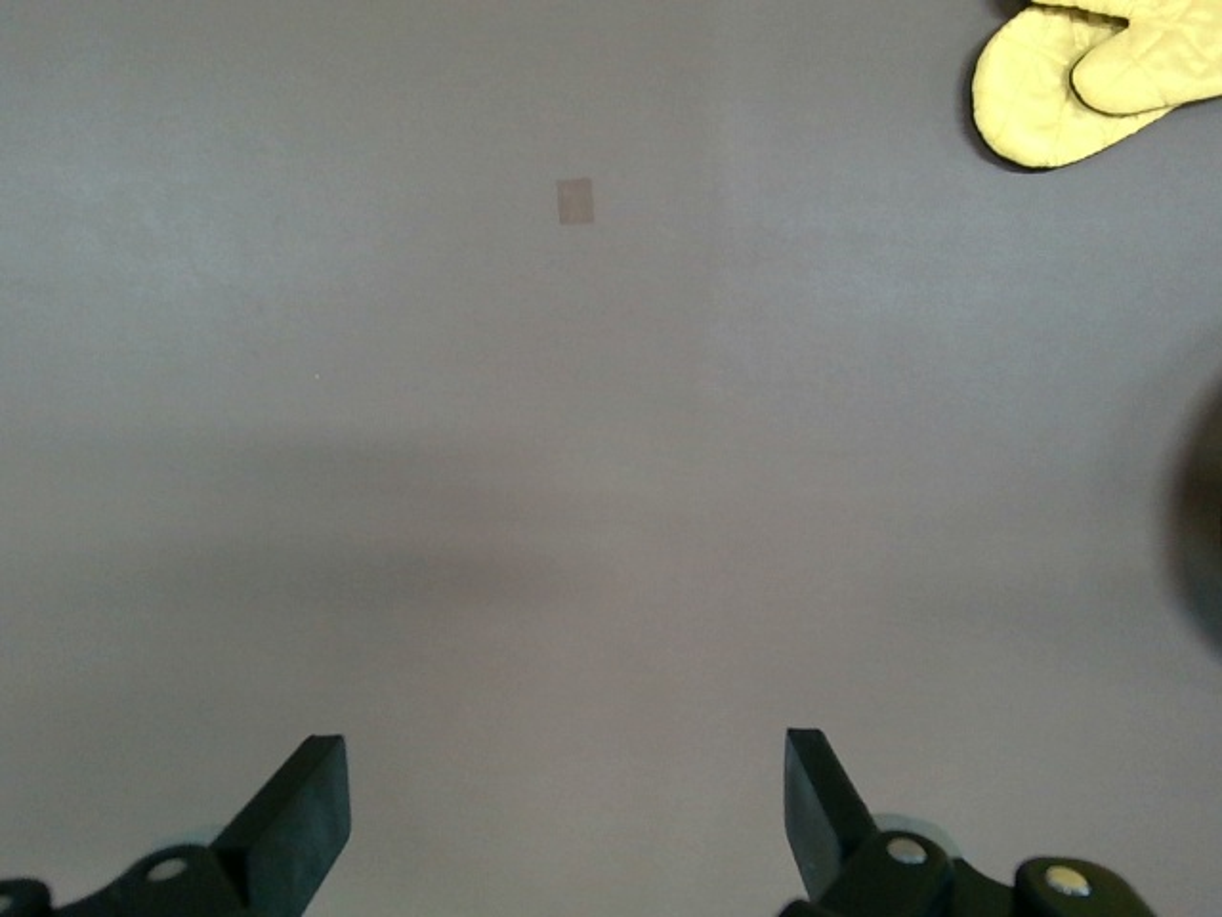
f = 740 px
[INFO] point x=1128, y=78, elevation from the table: 1 in
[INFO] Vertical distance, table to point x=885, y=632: 0 in
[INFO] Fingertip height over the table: 15 in
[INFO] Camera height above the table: 21 in
